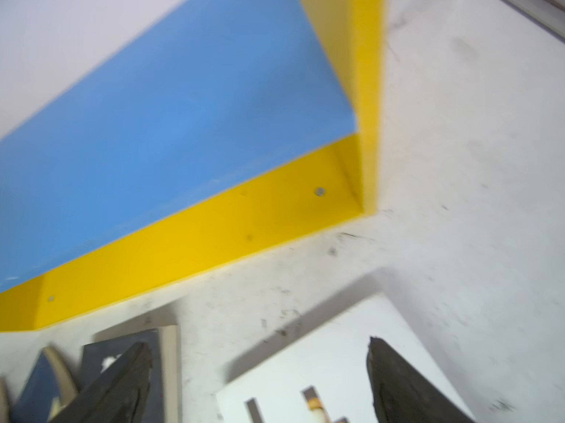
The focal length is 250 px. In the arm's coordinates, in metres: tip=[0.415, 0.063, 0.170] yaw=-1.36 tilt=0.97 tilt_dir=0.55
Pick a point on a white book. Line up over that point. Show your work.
White book: pixel (321, 362)
Spot straight below the gripper: (326, 340)
Offset right in the picture ~ -0.008 m
Offset up in the picture ~ -0.017 m
Picture right, in the arm's axes = (cos(yaw), sin(yaw)) = (cos(-1.36), sin(-1.36)) = (0.209, -0.978)
Picture up, in the arm's axes = (-sin(yaw), cos(yaw)) = (0.978, 0.209)
Move = offset right * picture right + offset up * picture up = -0.008 * (0.209, -0.978) + (-0.017) * (0.978, 0.209) = (-0.018, 0.004) m
Target = tip + move = (0.415, 0.063) + (-0.018, 0.004) = (0.397, 0.067) m
Length of the move = sqrt((-0.018)**2 + 0.004**2) = 0.018 m
Lined up before moving (within 0.02 m)? 0.018 < 0.02, so yes
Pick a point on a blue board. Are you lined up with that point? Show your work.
Blue board: pixel (219, 97)
Spot straight below the gripper: (326, 340)
Offset right in the picture ~ -0.027 m
Offset up in the picture ~ 0.144 m
Picture right, in the arm's axes = (cos(yaw), sin(yaw)) = (cos(-1.36), sin(-1.36)) = (0.209, -0.978)
Picture up, in the arm's axes = (-sin(yaw), cos(yaw)) = (0.978, 0.209)
Move = offset right * picture right + offset up * picture up = -0.027 * (0.209, -0.978) + 0.144 * (0.978, 0.209) = (0.135, 0.057) m
Target = tip + move = (0.415, 0.063) + (0.135, 0.057) = (0.550, 0.120) m
Length of the move = sqrt(0.135**2 + 0.057**2) = 0.147 m
Lined up (within 0.02 m)? 0.147 >= 0.02, so no
